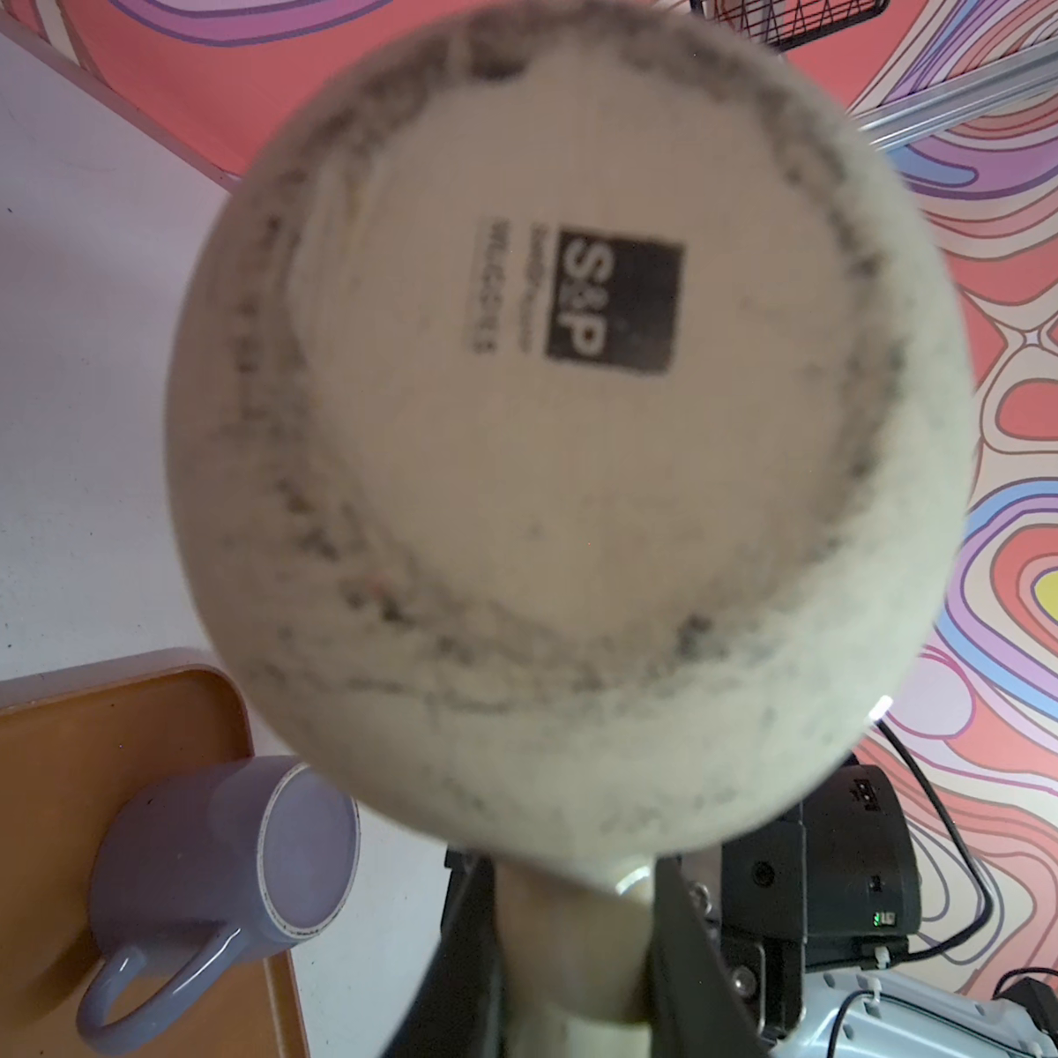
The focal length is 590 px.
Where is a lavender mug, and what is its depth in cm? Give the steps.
Pixel: (224, 868)
Endpoints: (138, 794), (244, 961)
Size in pixels = √((244 - 138)² + (961 - 794)²) = 198 px
True size ≈ 9.2 cm
Distance = focal length × true size / size in pixels = 590 × 9.2 / 198 = 27.4 cm
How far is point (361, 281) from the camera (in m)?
0.054
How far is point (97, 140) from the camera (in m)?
0.370
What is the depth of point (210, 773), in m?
0.290
